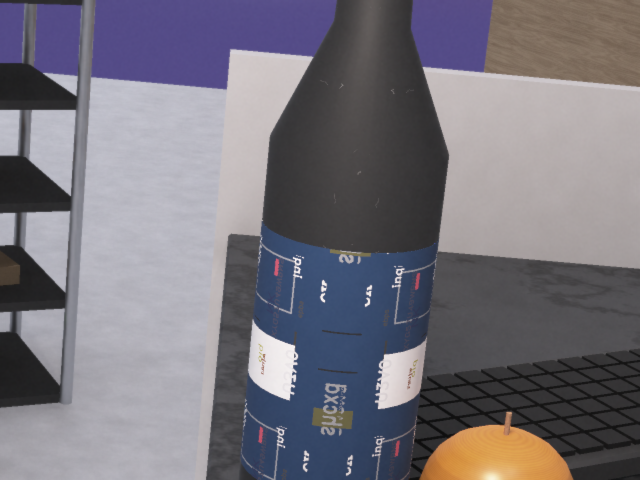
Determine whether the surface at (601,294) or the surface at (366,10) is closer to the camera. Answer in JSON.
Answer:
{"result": "surface at (366,10)"}
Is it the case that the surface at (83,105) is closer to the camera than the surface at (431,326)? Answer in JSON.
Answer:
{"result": false}
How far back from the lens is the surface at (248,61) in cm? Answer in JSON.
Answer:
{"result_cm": 115}
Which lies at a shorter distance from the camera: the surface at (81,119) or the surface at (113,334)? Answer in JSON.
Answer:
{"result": "surface at (81,119)"}
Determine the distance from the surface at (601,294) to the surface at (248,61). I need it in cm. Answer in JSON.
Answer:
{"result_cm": 31}
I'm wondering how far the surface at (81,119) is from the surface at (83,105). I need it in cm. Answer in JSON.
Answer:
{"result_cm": 2}
